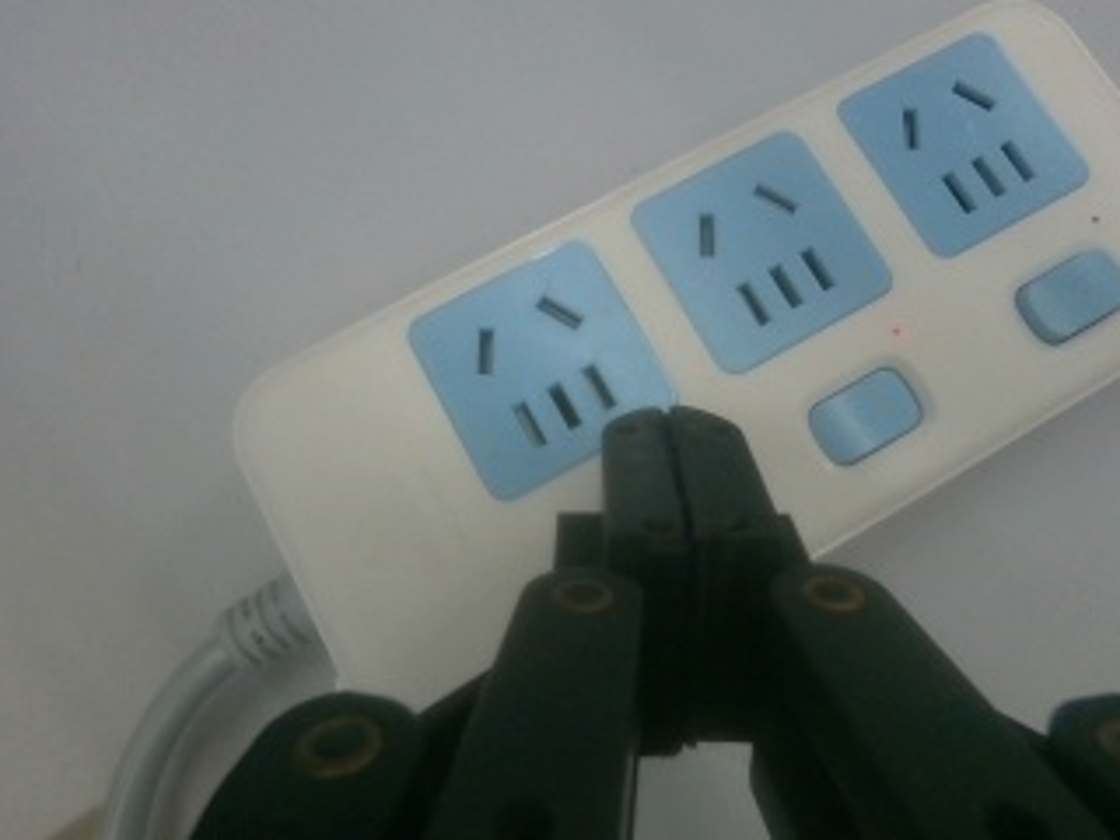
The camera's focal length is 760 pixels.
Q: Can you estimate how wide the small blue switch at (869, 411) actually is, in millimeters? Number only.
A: 11
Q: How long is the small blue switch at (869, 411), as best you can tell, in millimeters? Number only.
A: 18
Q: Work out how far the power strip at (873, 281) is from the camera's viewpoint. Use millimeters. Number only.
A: 128
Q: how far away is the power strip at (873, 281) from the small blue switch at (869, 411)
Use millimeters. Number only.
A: 22
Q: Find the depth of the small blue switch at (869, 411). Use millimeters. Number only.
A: 124
